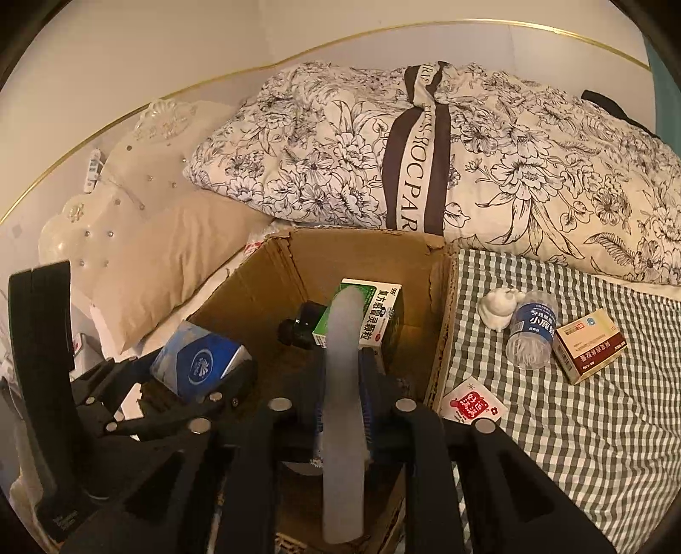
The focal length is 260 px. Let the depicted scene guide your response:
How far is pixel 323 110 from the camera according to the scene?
0.528 meters

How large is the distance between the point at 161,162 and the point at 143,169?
9.0 cm

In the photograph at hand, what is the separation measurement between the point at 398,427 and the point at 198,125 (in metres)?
1.321

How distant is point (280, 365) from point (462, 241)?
34.2cm

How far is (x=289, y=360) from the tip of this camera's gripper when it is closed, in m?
0.228

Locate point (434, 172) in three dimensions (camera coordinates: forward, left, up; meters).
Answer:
(0.405, -0.163, 0.196)

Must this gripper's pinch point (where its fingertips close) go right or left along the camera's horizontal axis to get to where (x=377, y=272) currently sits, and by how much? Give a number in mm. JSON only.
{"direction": "right", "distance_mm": 41}

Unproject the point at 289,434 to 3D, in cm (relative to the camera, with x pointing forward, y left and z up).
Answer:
(7.2, 1.6, -4.6)

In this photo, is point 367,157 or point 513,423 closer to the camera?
point 513,423

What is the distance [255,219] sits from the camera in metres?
0.610

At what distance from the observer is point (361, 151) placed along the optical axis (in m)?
0.467

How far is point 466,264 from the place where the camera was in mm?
388

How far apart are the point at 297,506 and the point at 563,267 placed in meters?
0.500

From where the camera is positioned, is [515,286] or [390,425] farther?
[515,286]

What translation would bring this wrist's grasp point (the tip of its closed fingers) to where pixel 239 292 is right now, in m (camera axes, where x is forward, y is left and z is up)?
(0.149, 0.113, 0.030)

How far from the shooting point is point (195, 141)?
2.990ft

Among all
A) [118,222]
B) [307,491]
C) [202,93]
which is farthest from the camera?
[202,93]

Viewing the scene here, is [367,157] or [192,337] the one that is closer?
[192,337]

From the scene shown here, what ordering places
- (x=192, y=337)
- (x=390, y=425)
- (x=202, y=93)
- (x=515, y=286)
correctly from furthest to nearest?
(x=202, y=93), (x=515, y=286), (x=192, y=337), (x=390, y=425)

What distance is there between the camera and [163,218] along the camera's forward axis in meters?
0.552

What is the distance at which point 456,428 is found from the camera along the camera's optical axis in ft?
0.232

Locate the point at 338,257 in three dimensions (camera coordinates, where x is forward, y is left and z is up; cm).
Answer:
(30.7, 0.2, 3.4)

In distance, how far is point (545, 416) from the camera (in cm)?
19.6

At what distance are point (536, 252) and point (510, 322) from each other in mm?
151

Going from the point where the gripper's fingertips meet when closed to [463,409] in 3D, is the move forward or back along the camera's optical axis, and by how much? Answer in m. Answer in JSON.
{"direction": "forward", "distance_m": 0.104}

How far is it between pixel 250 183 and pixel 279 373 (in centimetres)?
45.7

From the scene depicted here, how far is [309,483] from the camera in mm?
213
